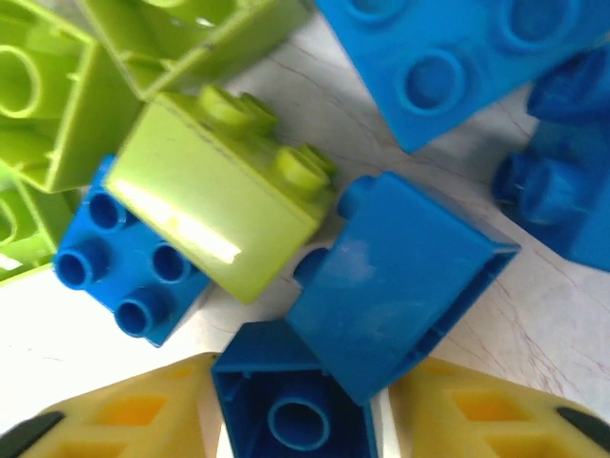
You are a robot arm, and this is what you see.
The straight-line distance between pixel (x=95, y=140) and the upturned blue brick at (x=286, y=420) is 7 centimeters.
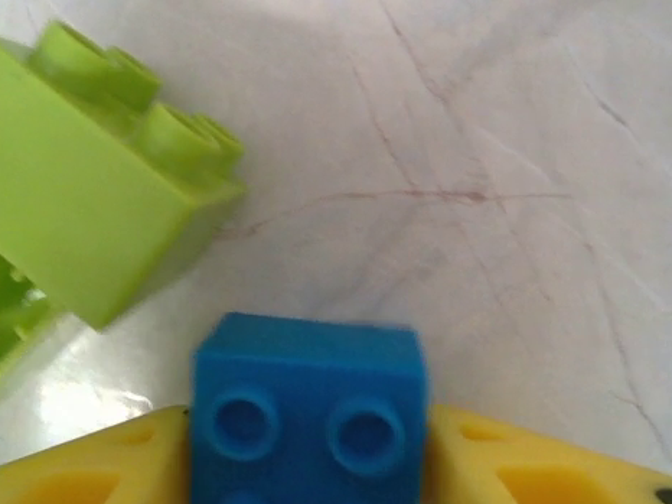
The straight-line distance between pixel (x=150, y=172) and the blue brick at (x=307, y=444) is 4 centimeters.
